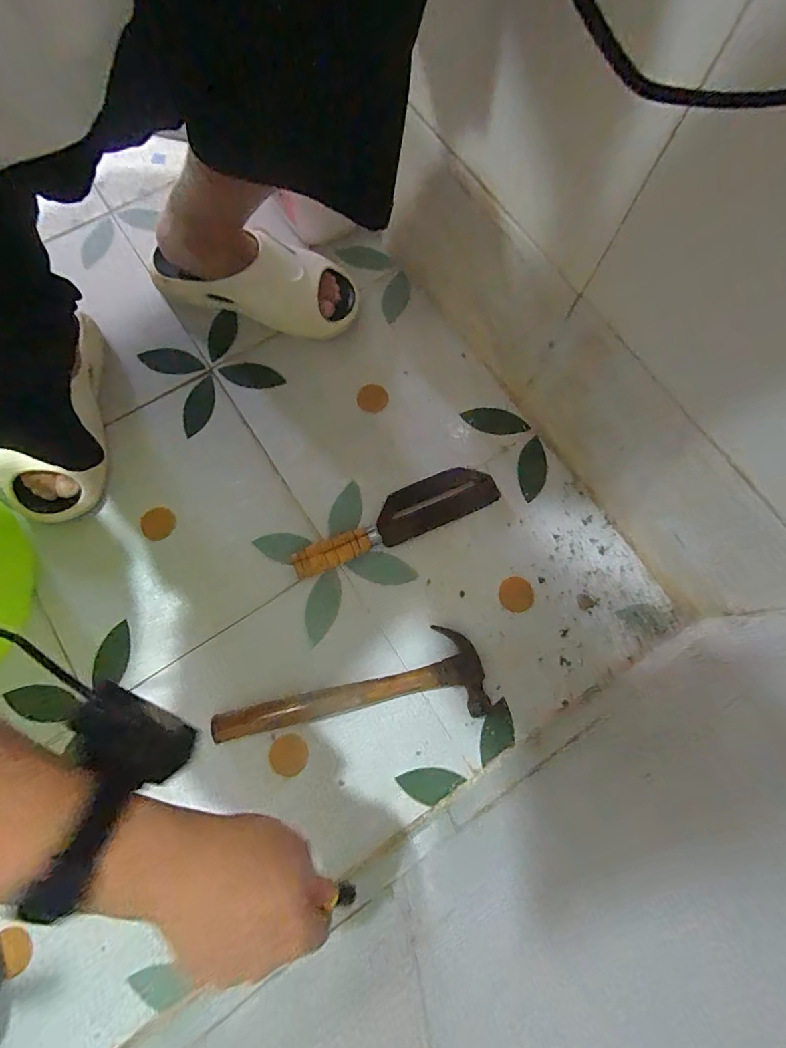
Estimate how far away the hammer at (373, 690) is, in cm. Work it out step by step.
Opposite edges: (210, 719), (484, 690)
Actual span across the view ~ 29.3 cm
Span in pixels = sqrt((484 - 210)**2 + (719 - 690)**2) = 276 px
Focal length ~ 470 px
Distance = focal length * actual span / span in pixels = 470 * 29.3 / 276 = 49.9 cm
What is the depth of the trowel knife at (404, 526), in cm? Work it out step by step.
Opposite edges: (292, 564), (492, 477)
Actual span across the view ~ 25.6 cm
Span in pixels = sqrt((492 - 292)**2 + (564 - 477)**2) = 218 px
Distance = focal length * actual span / span in pixels = 470 * 25.6 / 218 = 55.2 cm
